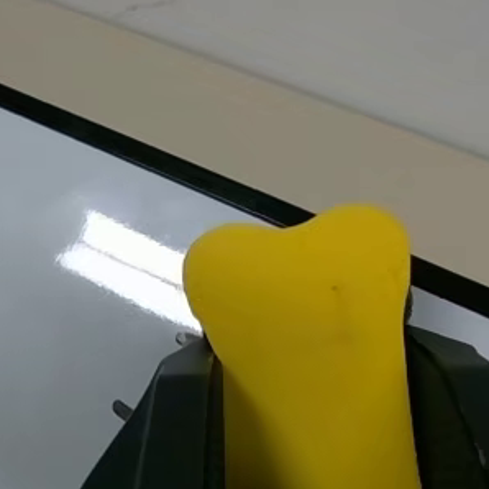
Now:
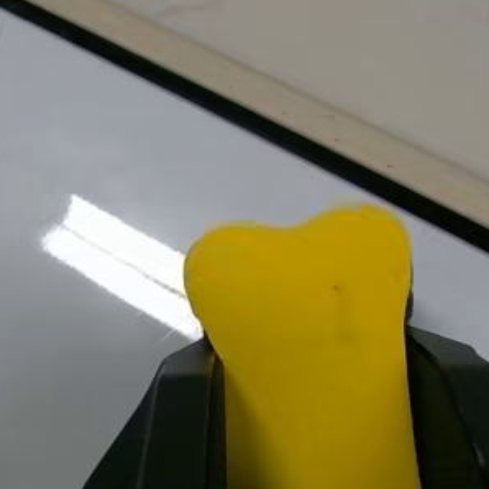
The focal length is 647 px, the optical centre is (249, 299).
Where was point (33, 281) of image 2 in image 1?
out of view
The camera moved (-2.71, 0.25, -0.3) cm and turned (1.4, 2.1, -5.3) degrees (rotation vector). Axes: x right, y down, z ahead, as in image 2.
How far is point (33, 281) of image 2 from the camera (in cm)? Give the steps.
Match in image 1: out of view, so can't triangulate
Estimated depth ≈ 12.8 cm
